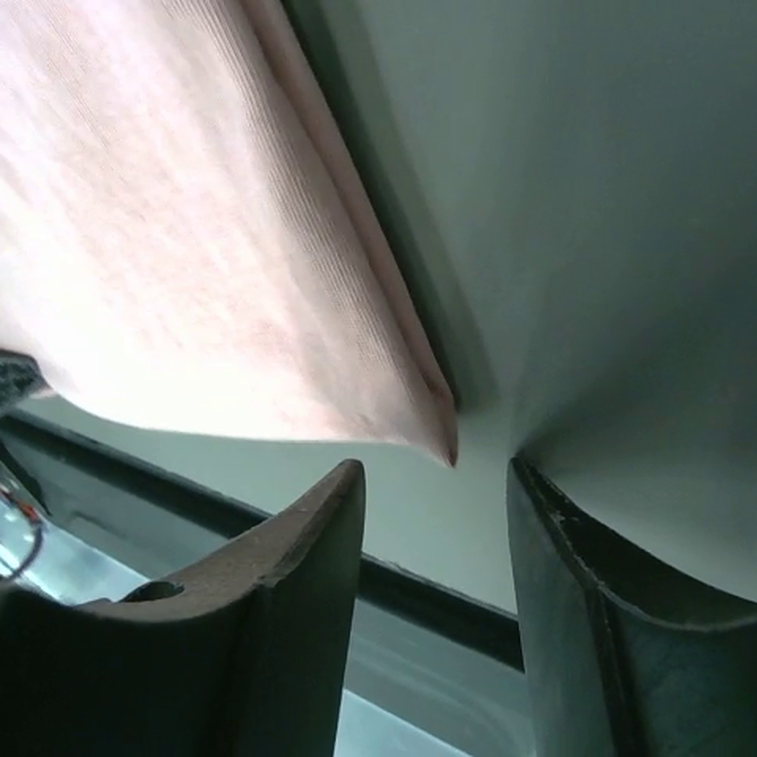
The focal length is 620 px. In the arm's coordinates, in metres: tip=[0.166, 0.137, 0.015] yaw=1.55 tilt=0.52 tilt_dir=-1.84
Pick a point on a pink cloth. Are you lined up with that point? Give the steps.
Pink cloth: at (164, 235)
Spot straight below the gripper: (453, 442)
Error right in the picture ~ -0.061 m
Error up in the picture ~ 0.049 m
Picture right, in the arm's axes = (cos(yaw), sin(yaw)) = (cos(1.55), sin(1.55)) = (0.021, 1.000)
Picture up, in the arm's axes = (-sin(yaw), cos(yaw)) = (-1.000, 0.021)
Move = error right * picture right + error up * picture up = -0.061 * (0.021, 1.000) + 0.049 * (-1.000, 0.021) = (-0.050, -0.060) m
Target = tip + move = (0.166, 0.137) + (-0.050, -0.060) = (0.116, 0.077) m
Length of the move = sqrt((-0.050)**2 + (-0.060)**2) = 0.078 m
Lined up (within 0.02 m)? 0.078 >= 0.02, so no
